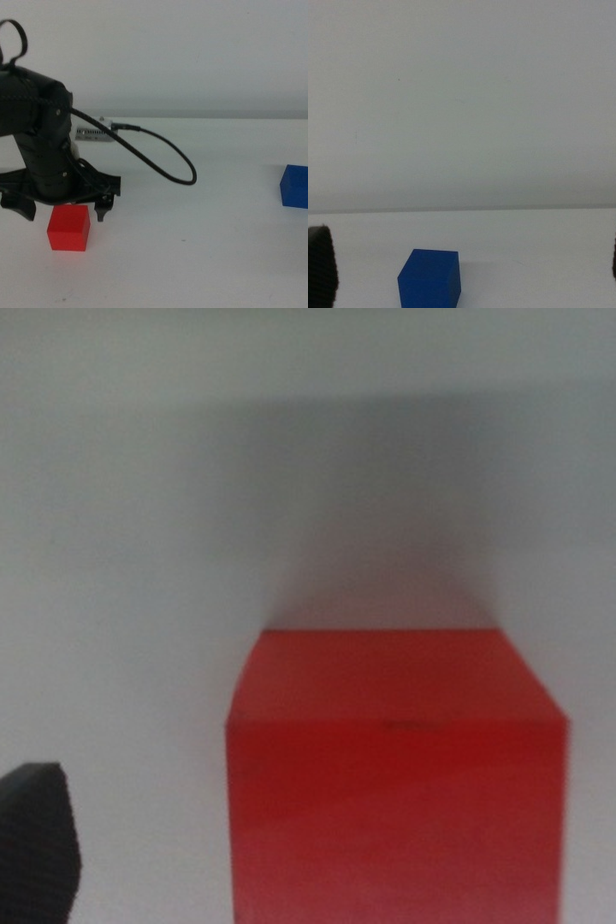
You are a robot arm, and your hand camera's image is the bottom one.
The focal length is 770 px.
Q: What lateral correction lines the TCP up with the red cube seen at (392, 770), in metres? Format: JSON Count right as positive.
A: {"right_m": 0.002}
